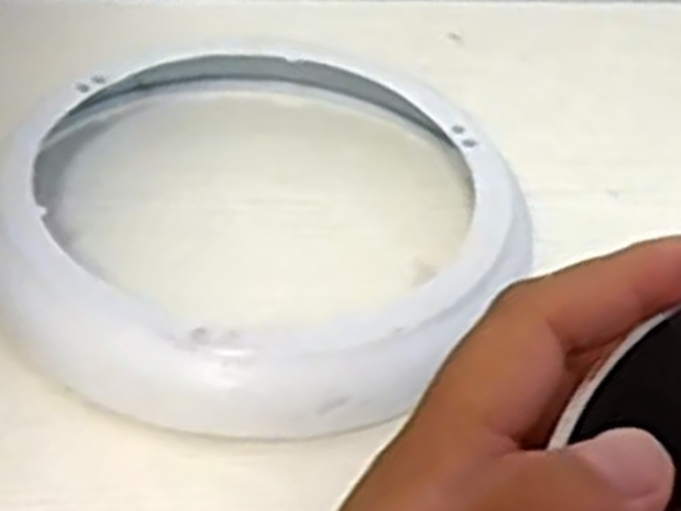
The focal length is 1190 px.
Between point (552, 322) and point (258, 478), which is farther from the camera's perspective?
point (258, 478)

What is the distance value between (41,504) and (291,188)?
18.1 cm

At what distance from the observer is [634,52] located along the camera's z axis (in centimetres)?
59.8

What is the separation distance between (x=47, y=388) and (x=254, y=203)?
12.6cm

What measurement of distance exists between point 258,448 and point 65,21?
28.1cm

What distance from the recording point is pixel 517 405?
0.688 feet

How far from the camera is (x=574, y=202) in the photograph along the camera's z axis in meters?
0.502

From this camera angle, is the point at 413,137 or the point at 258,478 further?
the point at 413,137

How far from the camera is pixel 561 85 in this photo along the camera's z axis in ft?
1.863

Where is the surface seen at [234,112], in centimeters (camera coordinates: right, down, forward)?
(-4.7, -6.3, 52.7)

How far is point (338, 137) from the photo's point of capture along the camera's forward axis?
1.701 ft

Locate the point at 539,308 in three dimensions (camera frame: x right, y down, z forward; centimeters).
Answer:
(3.6, 1.0, 21.8)

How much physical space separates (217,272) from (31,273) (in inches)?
3.01

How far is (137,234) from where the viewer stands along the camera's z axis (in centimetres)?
45.6

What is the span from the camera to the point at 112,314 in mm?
377

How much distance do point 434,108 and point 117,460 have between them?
0.653 ft

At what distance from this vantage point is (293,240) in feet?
1.511

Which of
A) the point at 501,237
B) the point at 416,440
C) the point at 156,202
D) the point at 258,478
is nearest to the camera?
the point at 416,440

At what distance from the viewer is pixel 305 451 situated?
0.370m

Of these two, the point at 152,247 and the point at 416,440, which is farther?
the point at 152,247

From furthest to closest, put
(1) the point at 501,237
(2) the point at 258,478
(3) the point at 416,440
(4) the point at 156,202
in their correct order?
(4) the point at 156,202
(1) the point at 501,237
(2) the point at 258,478
(3) the point at 416,440

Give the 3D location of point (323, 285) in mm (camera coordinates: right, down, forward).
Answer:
(-6, 11, 437)
